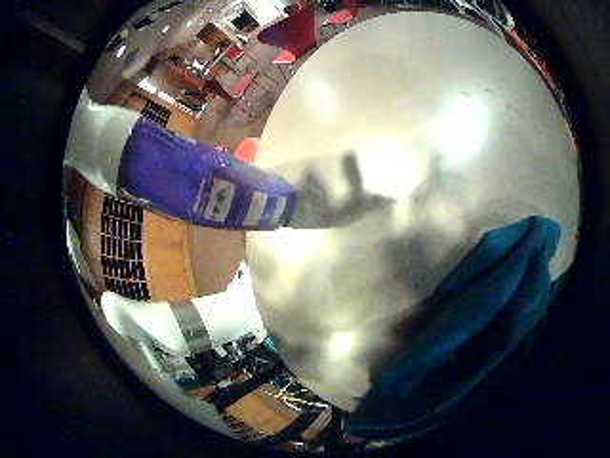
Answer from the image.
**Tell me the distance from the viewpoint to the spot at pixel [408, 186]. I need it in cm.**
11.3cm.

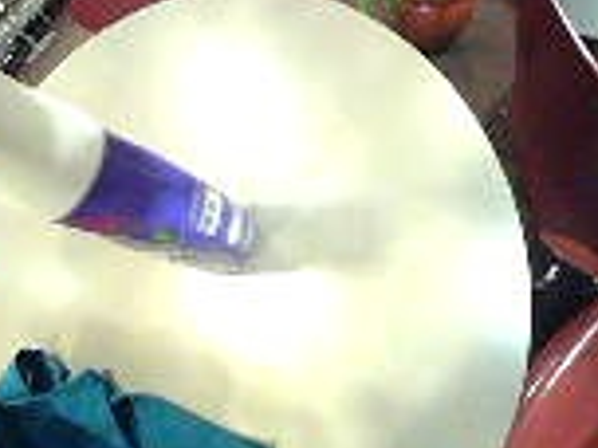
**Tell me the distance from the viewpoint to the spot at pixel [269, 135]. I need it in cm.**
26.3cm.

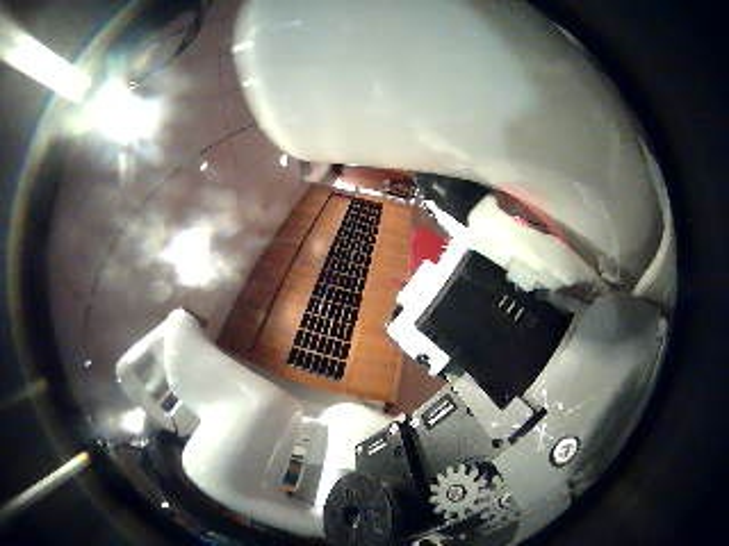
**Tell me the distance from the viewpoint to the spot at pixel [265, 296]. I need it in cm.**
293.2cm.

